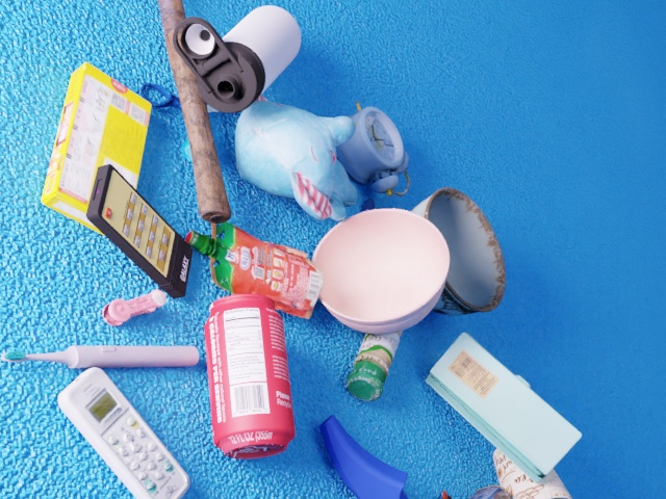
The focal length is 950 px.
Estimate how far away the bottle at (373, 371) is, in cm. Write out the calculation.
Edges: (382, 334), (359, 400)
Actual size ≈ 7.8 cm
Apparent size = sqrt((382 - 359)^2 + (400 - 334)^2) = 70 px
Depth = focal length * actual size / apparent size = 950 * 7.8 / 70 = 105.9 cm
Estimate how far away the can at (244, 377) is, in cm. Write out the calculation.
Edges: (238, 295), (253, 459)
Actual size ≈ 15.3 cm
Apparent size = sqrt((253 - 238)^2 + (459 - 295)^2) = 165 px
Depth = focal length * actual size / apparent size = 950 * 15.3 / 165 = 88.1 cm
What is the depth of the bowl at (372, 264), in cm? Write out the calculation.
Edges: (311, 259), (450, 259)
Actual size ≈ 15.3 cm
Apparent size = 450 - 311 = 139 px
Depth = focal length * actual size / apparent size = 950 * 15.3 / 139 = 104.6 cm
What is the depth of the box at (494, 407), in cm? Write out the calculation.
Edges: (444, 354), (561, 459)
Actual size ≈ 18.8 cm
Apparent size = sqrt((561 - 444)^2 + (459 - 354)^2) = 157 px
Depth = focal length * actual size / apparent size = 950 * 18.8 / 157 = 113.8 cm
